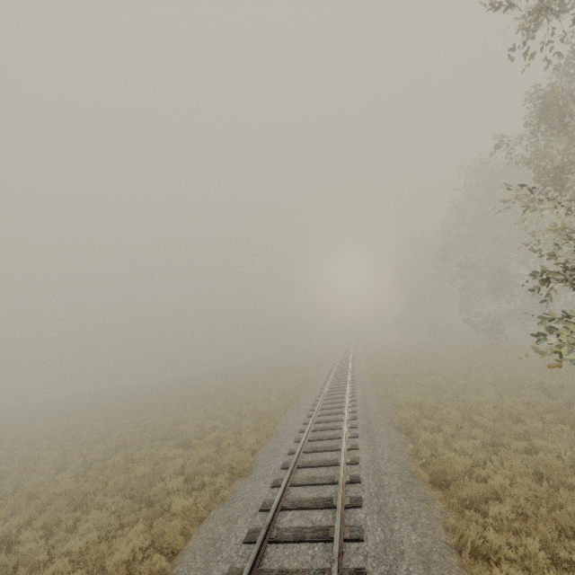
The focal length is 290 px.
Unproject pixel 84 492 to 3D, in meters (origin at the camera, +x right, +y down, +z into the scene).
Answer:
(-7.42, 7.52, 10.53)

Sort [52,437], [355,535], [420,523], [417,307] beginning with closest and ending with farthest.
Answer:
[355,535] → [420,523] → [52,437] → [417,307]

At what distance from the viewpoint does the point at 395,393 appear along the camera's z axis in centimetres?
1794

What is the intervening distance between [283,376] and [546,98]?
1169 inches

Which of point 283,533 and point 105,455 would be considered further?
point 105,455

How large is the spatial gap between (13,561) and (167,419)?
45.8ft

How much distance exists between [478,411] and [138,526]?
43.0 ft

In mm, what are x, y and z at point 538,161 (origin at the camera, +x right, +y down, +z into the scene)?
(8420, -4233, 9641)

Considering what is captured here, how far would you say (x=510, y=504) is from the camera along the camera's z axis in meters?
6.45

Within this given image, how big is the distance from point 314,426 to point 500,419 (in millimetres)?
7632

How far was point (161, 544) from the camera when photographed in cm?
716

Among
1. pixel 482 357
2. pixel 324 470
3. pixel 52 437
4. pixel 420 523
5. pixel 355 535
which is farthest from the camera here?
pixel 482 357

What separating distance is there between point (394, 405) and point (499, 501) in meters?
8.97

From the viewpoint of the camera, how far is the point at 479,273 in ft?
80.5

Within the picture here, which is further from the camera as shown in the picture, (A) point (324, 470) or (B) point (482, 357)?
(B) point (482, 357)

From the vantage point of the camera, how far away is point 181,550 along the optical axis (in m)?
6.62

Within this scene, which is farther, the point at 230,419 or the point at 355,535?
the point at 230,419

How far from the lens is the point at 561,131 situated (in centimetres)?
888

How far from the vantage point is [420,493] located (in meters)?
7.14

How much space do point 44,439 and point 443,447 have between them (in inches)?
1019

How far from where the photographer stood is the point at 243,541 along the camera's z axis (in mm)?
6039

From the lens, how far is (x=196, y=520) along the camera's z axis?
8.02m
